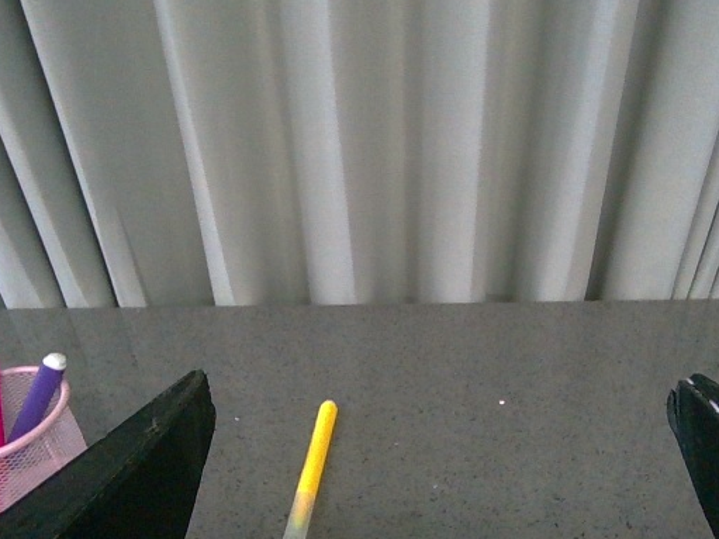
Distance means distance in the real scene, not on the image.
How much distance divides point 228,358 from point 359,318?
0.148 meters

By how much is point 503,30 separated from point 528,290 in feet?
1.022

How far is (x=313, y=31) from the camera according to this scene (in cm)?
51.1

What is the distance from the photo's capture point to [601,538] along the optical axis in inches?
15.02

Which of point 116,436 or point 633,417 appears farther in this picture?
point 633,417

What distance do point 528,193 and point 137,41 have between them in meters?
0.443

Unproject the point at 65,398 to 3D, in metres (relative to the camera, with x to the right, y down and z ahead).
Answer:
(-0.204, 0.090, 0.399)

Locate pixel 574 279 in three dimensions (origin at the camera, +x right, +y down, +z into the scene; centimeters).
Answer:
(24.9, 1.1, 63.5)

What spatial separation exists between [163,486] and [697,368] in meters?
0.577

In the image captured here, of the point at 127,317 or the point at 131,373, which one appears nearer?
the point at 131,373

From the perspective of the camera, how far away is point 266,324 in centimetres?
63.6

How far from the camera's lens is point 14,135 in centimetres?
55.6

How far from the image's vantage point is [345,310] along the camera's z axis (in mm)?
650

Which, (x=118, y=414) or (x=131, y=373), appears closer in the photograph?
(x=118, y=414)

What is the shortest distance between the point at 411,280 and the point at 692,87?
37.1 cm

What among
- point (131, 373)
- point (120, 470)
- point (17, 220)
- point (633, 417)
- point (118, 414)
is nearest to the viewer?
point (120, 470)

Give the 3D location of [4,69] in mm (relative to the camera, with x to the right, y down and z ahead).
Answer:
(-328, -185, 530)

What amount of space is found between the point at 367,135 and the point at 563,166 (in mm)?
205

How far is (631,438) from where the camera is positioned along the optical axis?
45.9 centimetres

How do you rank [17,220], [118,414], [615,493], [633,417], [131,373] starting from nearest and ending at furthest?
1. [615,493]
2. [633,417]
3. [118,414]
4. [131,373]
5. [17,220]

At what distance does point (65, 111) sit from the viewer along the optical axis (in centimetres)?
54.0

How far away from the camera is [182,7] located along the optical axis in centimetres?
50.1

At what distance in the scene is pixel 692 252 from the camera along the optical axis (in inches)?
23.63
